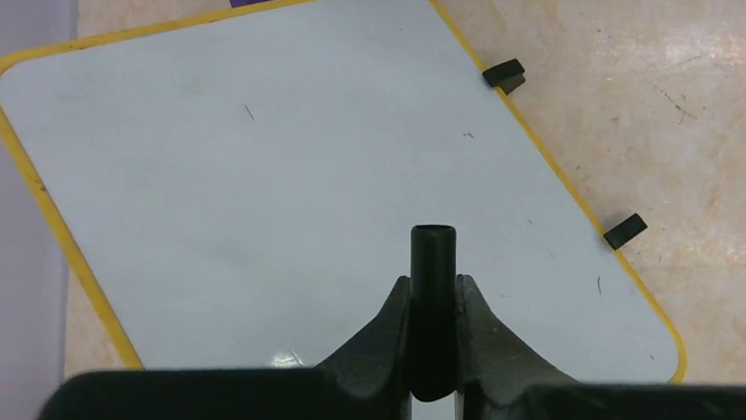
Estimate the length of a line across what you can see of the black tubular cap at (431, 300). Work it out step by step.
Actual size ≈ 4.5 cm
Endpoints: (431, 225), (431, 400)
Size in pixels = 400 - 225 = 175 px
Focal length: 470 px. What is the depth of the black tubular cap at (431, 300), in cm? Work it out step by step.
Distance from the camera = focal length × actual size / size in pixels = 470 × 4.5 / 175 = 12.1 cm
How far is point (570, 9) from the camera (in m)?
0.356
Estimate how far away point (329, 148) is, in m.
0.275
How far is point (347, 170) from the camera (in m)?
0.274
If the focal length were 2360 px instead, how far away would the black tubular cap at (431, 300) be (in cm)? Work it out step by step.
Distance from the camera = focal length × actual size / size in pixels = 2360 × 4.5 / 175 = 60.7 cm
